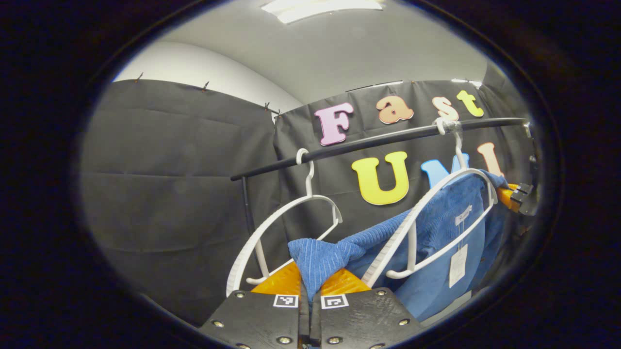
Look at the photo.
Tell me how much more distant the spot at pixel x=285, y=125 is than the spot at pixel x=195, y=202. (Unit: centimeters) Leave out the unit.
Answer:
64
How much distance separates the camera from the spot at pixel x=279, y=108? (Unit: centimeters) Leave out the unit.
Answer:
150
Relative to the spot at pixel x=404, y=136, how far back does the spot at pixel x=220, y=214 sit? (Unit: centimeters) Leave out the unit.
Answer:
52
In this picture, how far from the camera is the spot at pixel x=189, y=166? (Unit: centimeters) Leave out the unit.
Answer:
64
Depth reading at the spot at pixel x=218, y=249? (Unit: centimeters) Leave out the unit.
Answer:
63
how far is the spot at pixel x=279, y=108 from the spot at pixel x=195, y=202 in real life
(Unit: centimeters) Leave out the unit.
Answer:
135
